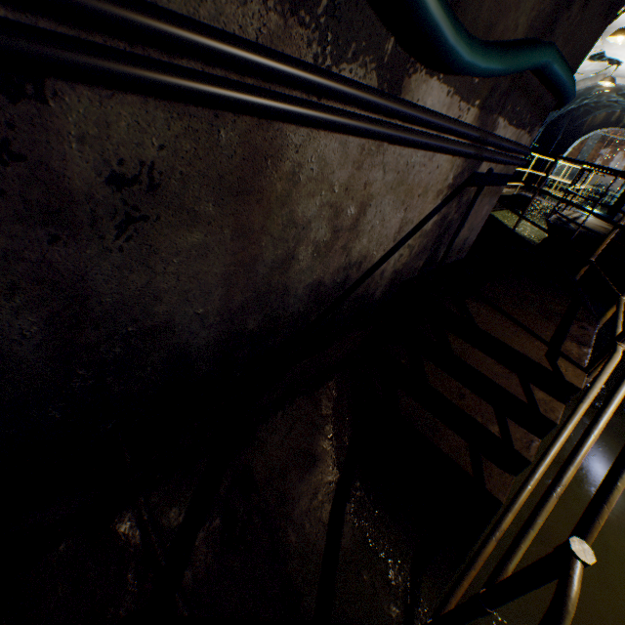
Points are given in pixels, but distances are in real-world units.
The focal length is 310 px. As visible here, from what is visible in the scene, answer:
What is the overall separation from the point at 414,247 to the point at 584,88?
14.6m

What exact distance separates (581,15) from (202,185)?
112 inches

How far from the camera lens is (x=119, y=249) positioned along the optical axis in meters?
0.94

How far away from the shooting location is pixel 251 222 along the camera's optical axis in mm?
1226

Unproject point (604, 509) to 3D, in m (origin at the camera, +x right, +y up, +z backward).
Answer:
(0.89, -0.60, -0.96)

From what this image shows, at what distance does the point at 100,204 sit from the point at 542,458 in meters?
2.30

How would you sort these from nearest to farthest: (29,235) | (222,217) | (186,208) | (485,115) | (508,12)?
1. (29,235)
2. (186,208)
3. (222,217)
4. (508,12)
5. (485,115)

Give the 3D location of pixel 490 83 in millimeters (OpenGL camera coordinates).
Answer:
(1053, 1353, -1847)

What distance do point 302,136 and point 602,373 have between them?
2.17m

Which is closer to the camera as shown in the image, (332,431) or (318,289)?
(318,289)

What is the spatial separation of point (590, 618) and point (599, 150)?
3575 centimetres

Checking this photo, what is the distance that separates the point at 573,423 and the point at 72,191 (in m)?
2.48

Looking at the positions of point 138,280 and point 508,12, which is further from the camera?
point 508,12

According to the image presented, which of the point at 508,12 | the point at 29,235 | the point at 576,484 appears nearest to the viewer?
the point at 29,235

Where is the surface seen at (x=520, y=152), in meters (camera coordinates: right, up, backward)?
(1.80, 1.38, -2.70)

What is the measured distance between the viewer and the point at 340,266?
1.87 metres

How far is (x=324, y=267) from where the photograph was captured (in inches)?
69.2

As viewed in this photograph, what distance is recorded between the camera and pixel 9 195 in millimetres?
709

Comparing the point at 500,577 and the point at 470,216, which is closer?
the point at 500,577

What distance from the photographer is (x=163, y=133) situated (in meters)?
0.85

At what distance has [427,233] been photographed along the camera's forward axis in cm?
250

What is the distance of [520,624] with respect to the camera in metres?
1.75

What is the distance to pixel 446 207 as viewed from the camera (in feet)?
8.12
